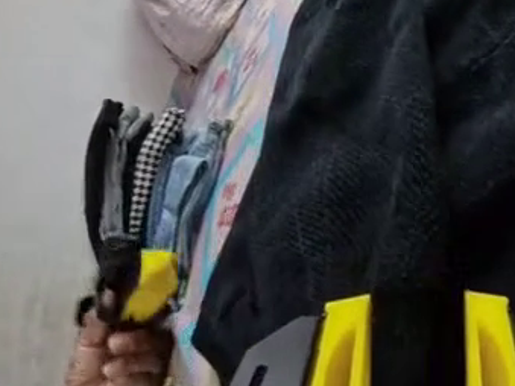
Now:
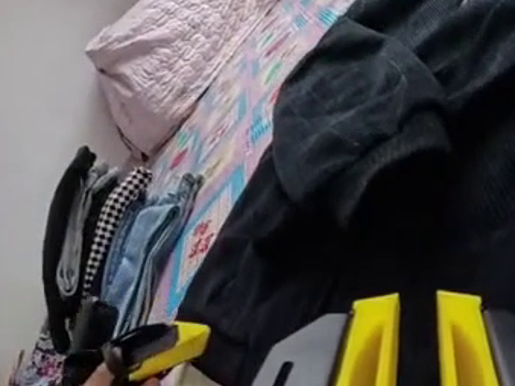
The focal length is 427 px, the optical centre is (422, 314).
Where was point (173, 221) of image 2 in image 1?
[203, 177]
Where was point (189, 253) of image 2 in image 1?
[218, 219]
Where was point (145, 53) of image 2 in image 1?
out of view
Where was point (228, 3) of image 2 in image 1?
out of view
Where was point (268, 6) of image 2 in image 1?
out of view
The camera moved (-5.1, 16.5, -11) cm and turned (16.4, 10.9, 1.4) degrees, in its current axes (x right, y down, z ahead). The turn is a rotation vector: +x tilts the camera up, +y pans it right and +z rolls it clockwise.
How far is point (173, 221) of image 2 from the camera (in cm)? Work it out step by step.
In image 1: (203, 177)
Lens distortion: too large to triangulate
Depth by eye ≈ 88.8 cm
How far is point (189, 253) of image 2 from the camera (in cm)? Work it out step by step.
In image 1: (218, 219)
Lens distortion: too large to triangulate
Depth by eye ≈ 80.0 cm
